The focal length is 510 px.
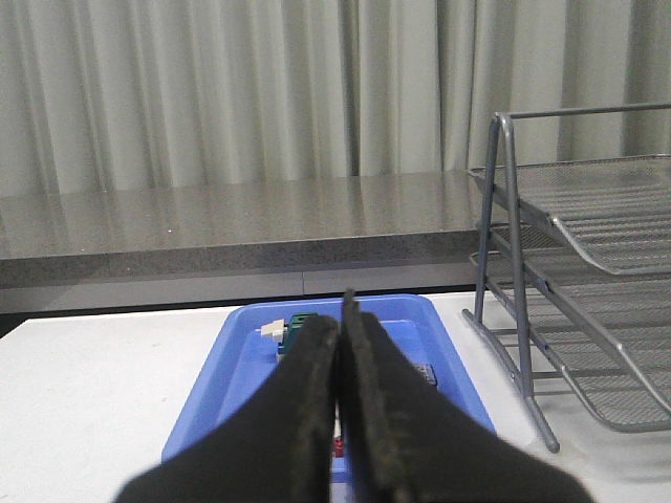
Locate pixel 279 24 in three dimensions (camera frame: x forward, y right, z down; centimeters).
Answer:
(118.9, -13.1, -46.9)

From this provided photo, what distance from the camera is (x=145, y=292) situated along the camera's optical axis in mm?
771

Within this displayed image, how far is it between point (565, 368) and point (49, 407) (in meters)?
0.501

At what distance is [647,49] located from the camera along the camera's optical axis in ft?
4.080

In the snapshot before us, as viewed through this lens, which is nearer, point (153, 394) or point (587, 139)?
point (153, 394)

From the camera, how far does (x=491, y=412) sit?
0.480m

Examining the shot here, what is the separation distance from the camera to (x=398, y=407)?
77mm

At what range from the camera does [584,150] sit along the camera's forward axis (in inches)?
52.16

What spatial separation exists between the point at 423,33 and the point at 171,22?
1.952 ft

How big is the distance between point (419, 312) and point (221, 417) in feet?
0.915

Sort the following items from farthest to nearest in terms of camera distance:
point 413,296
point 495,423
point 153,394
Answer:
point 413,296, point 153,394, point 495,423

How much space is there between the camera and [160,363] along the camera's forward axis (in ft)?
2.011

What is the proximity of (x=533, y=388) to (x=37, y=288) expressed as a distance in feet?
2.263

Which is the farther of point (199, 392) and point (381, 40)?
point (381, 40)

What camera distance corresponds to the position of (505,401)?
492 mm

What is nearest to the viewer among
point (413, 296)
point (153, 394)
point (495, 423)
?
point (495, 423)

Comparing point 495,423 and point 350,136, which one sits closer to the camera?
point 495,423

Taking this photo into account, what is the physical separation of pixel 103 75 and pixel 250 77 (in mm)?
351

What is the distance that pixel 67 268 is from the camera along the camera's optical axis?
29.73 inches

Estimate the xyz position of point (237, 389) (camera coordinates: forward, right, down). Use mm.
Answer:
(542, -104, 169)

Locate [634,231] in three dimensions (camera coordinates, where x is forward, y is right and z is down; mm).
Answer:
(461, 266, 3)

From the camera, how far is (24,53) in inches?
49.34

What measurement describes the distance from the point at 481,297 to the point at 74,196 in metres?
1.085
